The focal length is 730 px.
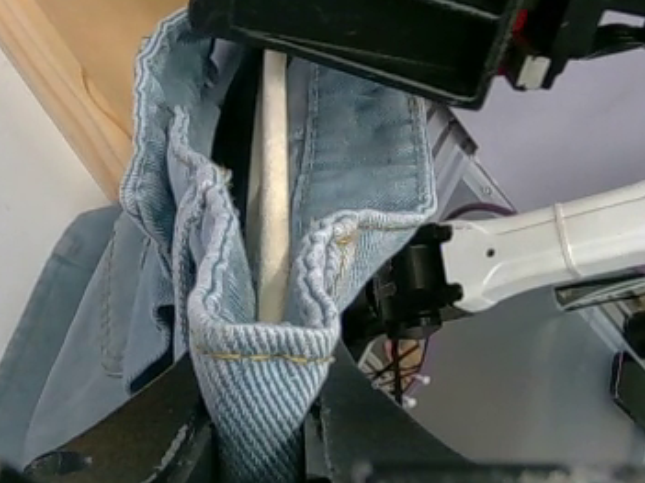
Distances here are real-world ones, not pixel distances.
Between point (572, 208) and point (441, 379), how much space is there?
28.0 centimetres

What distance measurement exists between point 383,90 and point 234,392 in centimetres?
11.4

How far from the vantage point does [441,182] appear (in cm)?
83.1

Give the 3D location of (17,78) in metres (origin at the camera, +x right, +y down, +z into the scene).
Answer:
(-0.236, -0.126, 0.549)

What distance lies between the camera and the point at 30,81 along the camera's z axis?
1.815 feet

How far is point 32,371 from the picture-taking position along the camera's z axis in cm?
49.1

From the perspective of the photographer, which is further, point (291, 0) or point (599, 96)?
point (599, 96)

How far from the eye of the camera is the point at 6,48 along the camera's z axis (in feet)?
1.803

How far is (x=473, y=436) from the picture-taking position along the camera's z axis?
73.9 cm

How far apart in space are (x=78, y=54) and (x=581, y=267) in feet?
1.305

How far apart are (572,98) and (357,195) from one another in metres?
0.692

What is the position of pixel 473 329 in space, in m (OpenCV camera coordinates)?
(0.162, 0.095, 0.787)

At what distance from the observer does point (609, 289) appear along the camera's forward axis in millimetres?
875

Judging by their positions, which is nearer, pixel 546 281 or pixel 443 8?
pixel 443 8

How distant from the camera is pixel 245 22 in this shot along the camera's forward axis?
183mm

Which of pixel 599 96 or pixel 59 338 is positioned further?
pixel 599 96

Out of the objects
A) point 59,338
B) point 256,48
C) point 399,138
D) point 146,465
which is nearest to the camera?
point 146,465

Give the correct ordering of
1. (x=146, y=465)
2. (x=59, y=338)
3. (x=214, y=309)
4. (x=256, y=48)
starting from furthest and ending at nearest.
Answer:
(x=59, y=338) > (x=256, y=48) > (x=214, y=309) > (x=146, y=465)

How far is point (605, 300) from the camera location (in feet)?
2.931

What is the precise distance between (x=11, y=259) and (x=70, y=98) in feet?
0.442

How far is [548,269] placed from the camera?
514mm

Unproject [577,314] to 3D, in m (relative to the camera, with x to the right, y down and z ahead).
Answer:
(0.322, 0.092, 0.919)

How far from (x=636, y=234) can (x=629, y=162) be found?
345 millimetres
